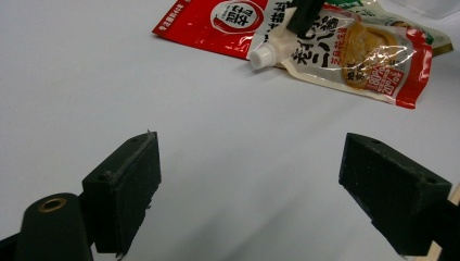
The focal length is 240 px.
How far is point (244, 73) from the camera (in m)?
0.229
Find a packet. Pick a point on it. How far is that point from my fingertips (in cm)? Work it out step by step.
Where the fingertips would meet: at (250, 146), depth ≈ 11.4 cm
Packet: at (361, 58), depth ≈ 22.4 cm
Ahead = object depth - fingertip depth = 22.4 - 11.4 = 11.0 cm
Right of the fingertips ≈ 11.6 cm
Down from the fingertips ≈ -7.7 cm
Total distance = √(ahead² + right² + down²) = √(11.0² + 11.6² + (-7.7)²) = 17.7 cm
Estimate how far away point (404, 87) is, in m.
0.225
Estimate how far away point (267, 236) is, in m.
0.137
